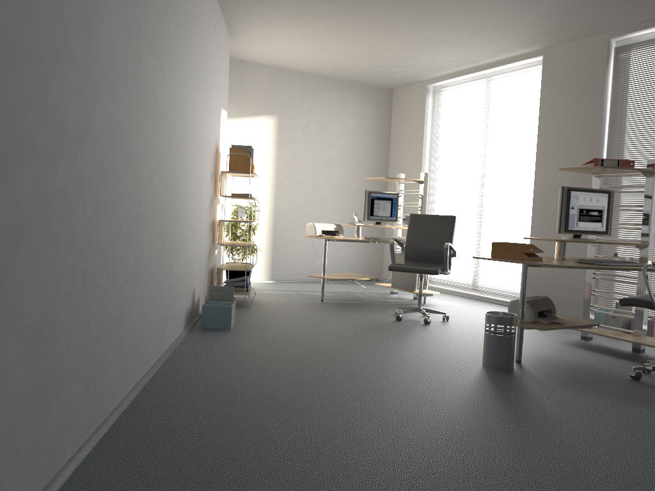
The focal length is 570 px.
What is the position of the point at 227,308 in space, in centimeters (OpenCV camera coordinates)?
(-83, 52, 469)

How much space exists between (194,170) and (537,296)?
2.92 metres

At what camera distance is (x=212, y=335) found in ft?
14.6

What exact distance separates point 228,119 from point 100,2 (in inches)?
211

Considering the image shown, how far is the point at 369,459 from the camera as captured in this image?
2.32m

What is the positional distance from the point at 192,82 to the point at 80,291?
102 inches

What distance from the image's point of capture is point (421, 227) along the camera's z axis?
5858 millimetres

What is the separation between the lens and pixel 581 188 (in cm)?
453

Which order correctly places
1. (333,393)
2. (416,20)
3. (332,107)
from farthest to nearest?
(332,107) > (416,20) > (333,393)

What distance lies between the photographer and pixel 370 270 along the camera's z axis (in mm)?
8888

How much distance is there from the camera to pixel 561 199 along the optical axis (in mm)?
4484

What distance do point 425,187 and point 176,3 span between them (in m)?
4.05

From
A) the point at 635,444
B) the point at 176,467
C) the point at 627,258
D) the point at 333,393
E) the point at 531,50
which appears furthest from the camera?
the point at 531,50

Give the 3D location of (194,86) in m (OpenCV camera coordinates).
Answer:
(-1.03, -1.24, 4.41)

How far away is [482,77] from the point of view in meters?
7.44

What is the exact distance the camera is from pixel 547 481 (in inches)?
86.7

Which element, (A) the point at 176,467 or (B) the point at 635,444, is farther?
(B) the point at 635,444

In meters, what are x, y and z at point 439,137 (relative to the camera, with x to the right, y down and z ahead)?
(1.62, -1.56, 8.20)

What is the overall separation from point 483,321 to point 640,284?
5.05 ft

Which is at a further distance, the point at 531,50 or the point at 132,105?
the point at 531,50

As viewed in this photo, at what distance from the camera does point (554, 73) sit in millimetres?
6328

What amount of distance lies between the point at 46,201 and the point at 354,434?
1619 mm

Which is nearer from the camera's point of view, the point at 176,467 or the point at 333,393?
the point at 176,467
